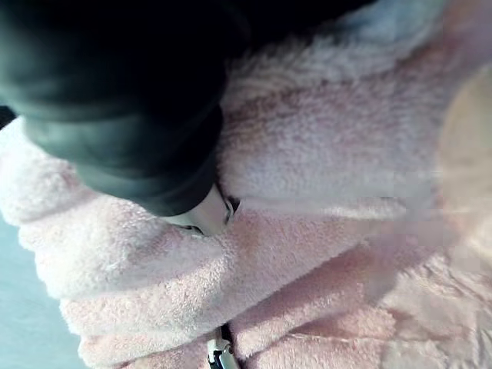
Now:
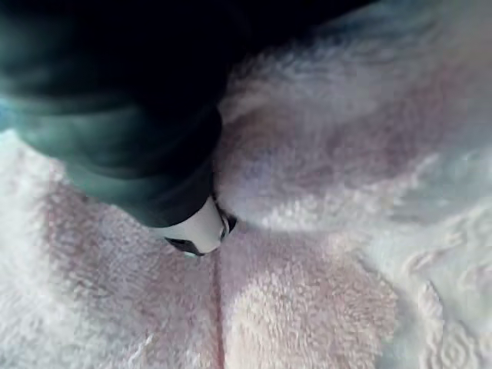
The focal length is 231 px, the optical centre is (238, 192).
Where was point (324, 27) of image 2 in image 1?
on the gripper
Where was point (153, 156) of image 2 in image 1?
on the gripper
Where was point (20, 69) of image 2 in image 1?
on the gripper
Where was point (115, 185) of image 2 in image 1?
moved
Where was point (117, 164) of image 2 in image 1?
on the gripper
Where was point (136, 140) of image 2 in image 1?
on the gripper
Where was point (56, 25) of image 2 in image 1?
on the gripper
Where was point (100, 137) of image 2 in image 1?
on the gripper
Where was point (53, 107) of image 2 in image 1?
on the gripper
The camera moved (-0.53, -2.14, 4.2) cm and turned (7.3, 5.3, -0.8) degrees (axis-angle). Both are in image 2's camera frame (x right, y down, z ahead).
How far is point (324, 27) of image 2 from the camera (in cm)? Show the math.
Same point in image 1: it moves with the camera, so can't triangulate
Depth ≈ 8.7 cm
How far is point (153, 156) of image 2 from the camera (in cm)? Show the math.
Same point in image 1: it moves with the camera, so can't triangulate
Depth ≈ 7.3 cm
